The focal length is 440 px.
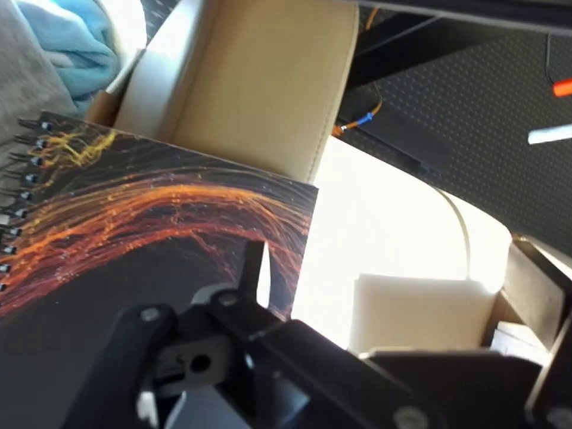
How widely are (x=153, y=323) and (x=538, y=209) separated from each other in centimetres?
201.1

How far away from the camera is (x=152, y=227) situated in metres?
0.226

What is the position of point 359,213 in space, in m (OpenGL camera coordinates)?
(0.096, 0.001, -0.563)

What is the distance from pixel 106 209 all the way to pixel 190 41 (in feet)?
0.338

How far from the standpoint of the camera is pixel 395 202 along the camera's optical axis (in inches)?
23.35

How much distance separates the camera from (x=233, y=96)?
0.828 feet

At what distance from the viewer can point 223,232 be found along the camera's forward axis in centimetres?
24.2

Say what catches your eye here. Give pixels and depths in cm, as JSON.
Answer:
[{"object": "spiral-bound book", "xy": [119, 250], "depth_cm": 22.0}]

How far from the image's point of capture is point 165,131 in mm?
239

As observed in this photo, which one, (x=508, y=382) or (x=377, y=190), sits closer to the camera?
(x=508, y=382)

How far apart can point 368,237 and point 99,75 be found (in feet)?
1.408

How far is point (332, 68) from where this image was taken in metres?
0.287

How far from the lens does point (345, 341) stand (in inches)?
21.70

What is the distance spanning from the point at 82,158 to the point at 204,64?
8.3 cm

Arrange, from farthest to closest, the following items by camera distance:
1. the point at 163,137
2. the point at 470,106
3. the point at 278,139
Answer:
the point at 470,106 → the point at 278,139 → the point at 163,137

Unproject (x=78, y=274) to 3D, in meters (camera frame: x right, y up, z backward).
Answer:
(-0.099, -0.029, -0.214)

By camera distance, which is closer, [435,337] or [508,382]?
[508,382]

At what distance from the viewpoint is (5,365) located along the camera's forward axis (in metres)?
0.206
